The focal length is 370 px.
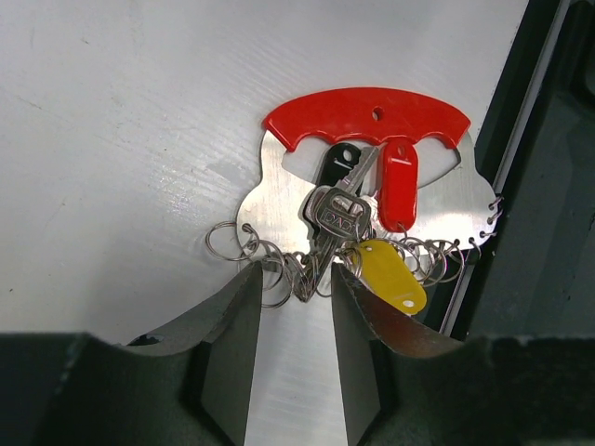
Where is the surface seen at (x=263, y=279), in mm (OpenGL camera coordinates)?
(-17, -23, -169)

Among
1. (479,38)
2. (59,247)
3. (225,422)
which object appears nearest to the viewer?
(225,422)

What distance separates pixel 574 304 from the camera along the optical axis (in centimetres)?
22.5

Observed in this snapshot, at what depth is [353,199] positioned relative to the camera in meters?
0.168

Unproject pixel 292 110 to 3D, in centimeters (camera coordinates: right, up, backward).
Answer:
(-0.4, 5.6, -17.1)

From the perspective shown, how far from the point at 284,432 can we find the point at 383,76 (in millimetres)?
184

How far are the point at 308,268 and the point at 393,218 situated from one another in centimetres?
5.1

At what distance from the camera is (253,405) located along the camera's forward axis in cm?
16.7

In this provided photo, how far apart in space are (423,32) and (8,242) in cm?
22.0

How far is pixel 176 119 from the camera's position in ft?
0.519

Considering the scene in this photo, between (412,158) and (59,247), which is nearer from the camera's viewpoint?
(59,247)

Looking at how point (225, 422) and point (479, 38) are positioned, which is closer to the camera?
point (225, 422)

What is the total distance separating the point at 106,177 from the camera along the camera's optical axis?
0.150 meters

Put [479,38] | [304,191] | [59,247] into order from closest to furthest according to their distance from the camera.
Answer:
[59,247]
[304,191]
[479,38]

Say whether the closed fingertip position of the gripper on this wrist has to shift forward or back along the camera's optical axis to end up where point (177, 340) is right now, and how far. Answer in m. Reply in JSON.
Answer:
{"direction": "back", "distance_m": 0.077}

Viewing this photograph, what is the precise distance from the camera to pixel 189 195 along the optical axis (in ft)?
0.523

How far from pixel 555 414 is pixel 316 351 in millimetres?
154

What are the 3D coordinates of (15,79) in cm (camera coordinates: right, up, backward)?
(-11.1, 5.8, -14.0)

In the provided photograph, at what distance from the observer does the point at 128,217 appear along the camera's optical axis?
152 millimetres

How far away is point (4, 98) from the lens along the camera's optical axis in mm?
139

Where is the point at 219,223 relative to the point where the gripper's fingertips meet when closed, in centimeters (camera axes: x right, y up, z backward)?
(-3.4, 2.0, -1.3)

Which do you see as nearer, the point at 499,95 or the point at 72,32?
the point at 72,32

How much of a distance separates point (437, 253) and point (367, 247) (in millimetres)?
51

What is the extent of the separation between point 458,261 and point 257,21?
0.163 meters

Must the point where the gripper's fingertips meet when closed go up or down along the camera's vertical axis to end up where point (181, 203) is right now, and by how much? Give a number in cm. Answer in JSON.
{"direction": "up", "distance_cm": 2.8}

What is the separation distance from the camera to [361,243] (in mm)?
170

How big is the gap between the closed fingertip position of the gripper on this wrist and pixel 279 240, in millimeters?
25
